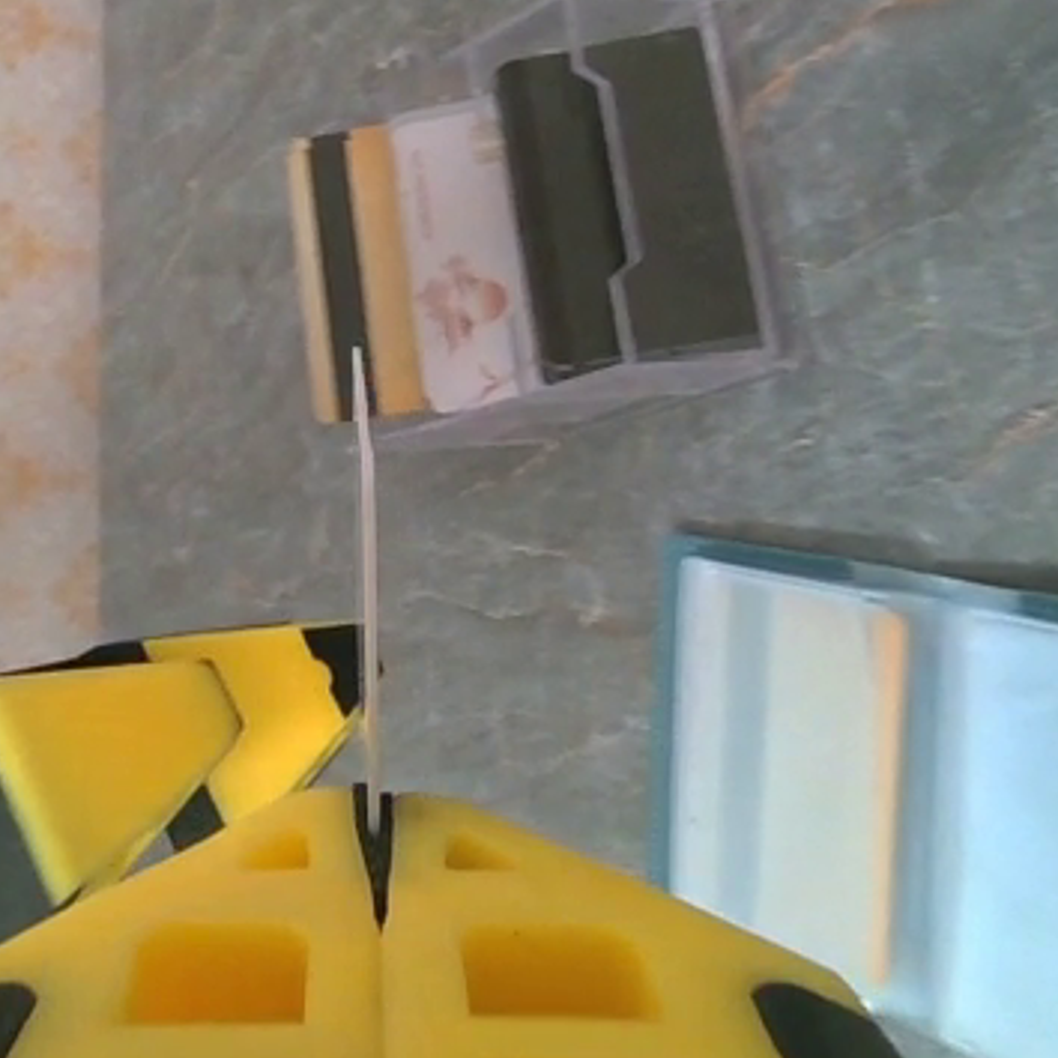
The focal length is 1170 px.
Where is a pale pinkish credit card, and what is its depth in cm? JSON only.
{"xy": [452, 174], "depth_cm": 33.1}
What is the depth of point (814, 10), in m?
0.29
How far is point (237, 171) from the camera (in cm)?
54.2
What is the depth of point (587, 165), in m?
0.30
